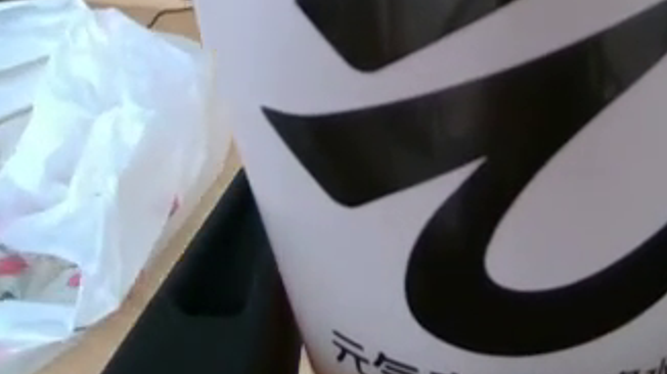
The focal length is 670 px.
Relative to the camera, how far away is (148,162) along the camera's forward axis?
325 mm

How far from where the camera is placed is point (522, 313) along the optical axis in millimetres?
67

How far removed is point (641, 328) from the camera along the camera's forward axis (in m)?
0.068

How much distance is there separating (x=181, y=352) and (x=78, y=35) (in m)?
0.395

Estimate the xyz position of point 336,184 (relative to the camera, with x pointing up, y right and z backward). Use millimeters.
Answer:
(0, 1, -66)

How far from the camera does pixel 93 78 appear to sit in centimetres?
40.4

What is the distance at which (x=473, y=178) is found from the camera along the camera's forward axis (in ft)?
0.195

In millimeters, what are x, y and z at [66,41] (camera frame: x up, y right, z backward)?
(90, -161, -431)

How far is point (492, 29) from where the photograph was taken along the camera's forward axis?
0.169 ft

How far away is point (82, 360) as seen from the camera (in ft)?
1.021

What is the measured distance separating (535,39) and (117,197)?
269 mm

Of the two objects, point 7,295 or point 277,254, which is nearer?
point 277,254

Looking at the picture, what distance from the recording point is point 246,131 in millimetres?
73

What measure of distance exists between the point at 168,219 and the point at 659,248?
305 millimetres

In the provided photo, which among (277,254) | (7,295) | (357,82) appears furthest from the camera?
(7,295)

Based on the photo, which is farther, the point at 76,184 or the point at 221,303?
the point at 76,184

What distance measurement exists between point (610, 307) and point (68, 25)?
438 millimetres

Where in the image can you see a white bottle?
(528, 78)
